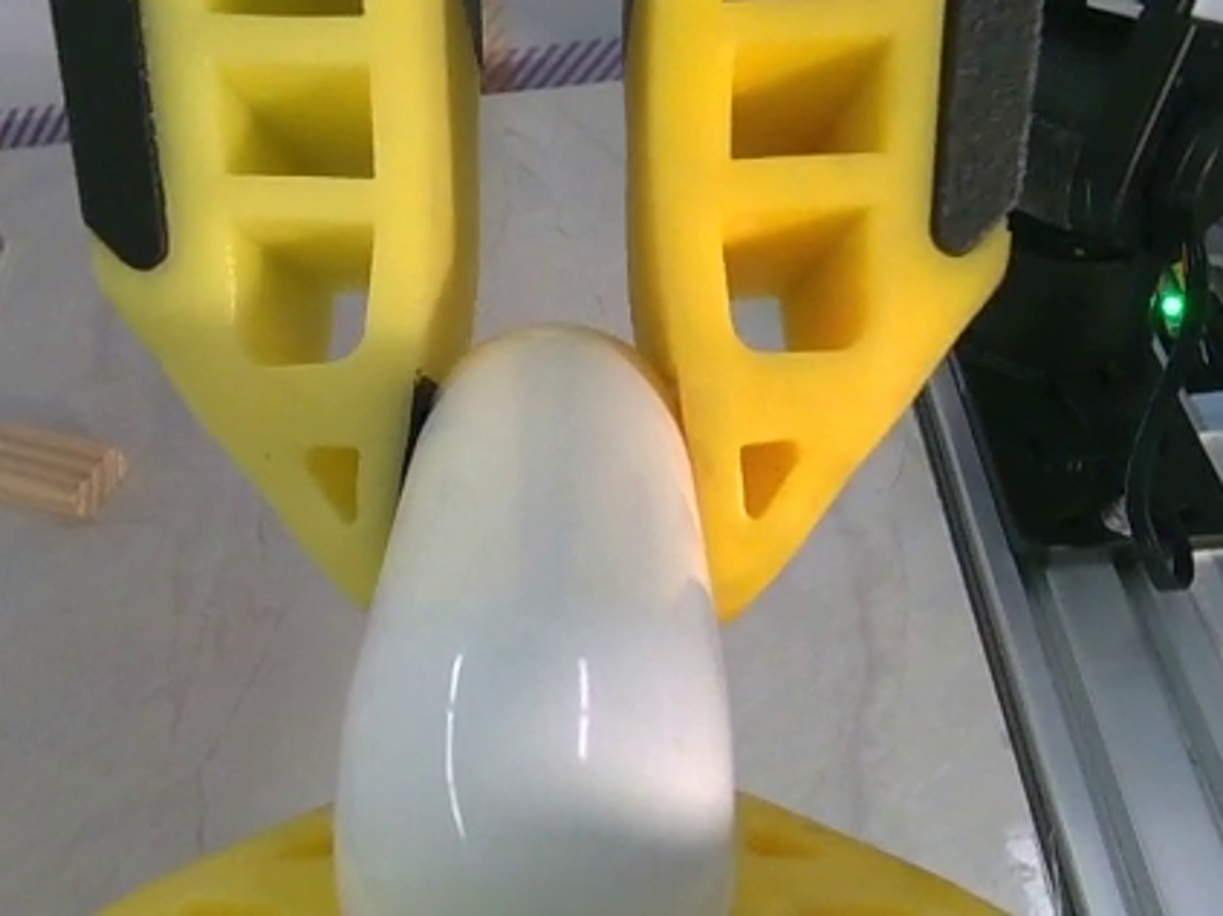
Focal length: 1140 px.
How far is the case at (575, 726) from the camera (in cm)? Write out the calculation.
Real size ≈ 2.1 cm
Opposite edges: (345, 726), (730, 726)
Apparent size = 730 − 345 = 385 px
Depth = focal length × real size ÷ apparent size = 1140 × 2.1 ÷ 385 = 6.2 cm
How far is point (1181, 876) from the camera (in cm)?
29.6
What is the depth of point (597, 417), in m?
0.075
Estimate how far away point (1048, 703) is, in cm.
33.5
